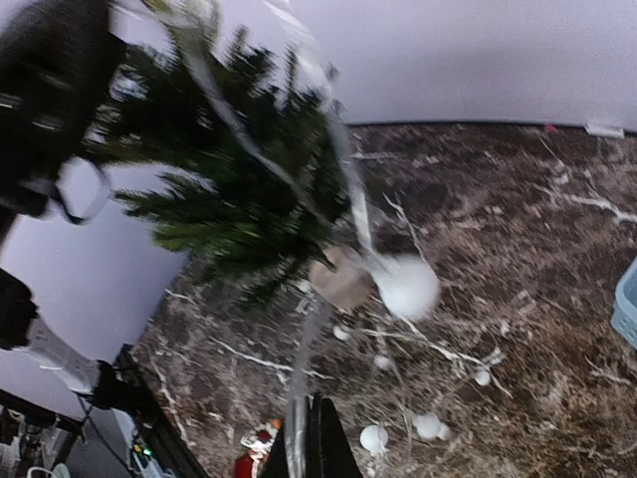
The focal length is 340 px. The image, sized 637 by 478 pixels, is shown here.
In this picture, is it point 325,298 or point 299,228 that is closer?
point 299,228

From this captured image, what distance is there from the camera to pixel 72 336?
2.225 ft

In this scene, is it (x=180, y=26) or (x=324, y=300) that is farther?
(x=324, y=300)

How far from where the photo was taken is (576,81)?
35.1 centimetres

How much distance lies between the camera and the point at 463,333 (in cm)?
35.3

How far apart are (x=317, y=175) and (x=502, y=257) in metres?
0.252

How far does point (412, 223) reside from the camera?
1.586 ft

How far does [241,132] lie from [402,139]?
42.8 cm

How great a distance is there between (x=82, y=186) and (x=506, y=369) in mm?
844

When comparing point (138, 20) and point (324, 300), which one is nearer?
point (324, 300)

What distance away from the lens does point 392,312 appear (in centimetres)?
42.2

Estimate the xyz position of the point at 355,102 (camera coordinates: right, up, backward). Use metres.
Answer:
(0.098, 0.290, -0.676)

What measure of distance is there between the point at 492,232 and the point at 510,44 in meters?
0.277

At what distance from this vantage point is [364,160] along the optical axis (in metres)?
0.627

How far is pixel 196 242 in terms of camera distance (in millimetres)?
247

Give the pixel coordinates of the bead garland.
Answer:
(406,286)

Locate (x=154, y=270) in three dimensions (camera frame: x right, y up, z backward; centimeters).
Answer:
(-39.7, -7.8, -81.3)

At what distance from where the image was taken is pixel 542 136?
0.419 metres
